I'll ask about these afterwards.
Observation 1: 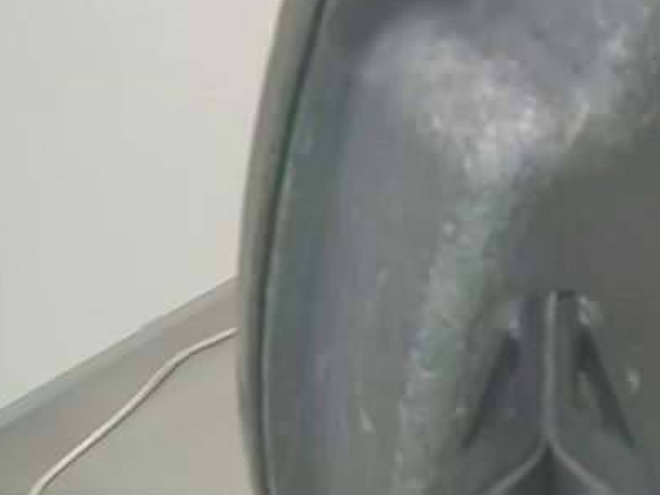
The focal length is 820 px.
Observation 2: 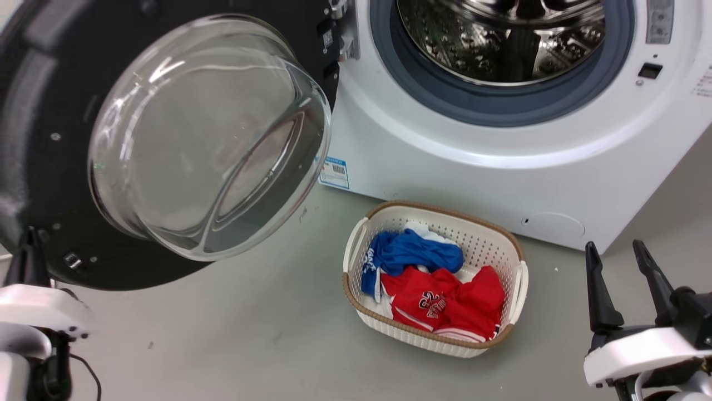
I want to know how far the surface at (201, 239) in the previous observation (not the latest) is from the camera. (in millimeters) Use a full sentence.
The distance from the camera to the surface at (201, 239) in the previous observation (not the latest) comes out to 926 mm.
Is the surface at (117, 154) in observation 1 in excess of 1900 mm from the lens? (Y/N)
N
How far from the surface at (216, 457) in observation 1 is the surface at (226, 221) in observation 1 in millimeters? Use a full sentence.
A straight line from the surface at (226, 221) in observation 1 to the surface at (216, 457) in observation 1 would be 241 mm long.
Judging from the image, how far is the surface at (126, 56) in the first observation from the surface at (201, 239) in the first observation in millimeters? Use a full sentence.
The estimated distance from the surface at (201, 239) in the first observation to the surface at (126, 56) in the first observation is 206 mm.
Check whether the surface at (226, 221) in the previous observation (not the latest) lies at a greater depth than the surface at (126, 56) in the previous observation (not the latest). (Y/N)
Y
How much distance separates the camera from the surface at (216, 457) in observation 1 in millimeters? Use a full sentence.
The distance between the lens and the surface at (216, 457) in observation 1 is 867 mm.
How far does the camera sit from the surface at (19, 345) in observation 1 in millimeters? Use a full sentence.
The surface at (19, 345) in observation 1 has a depth from the camera of 886 mm.
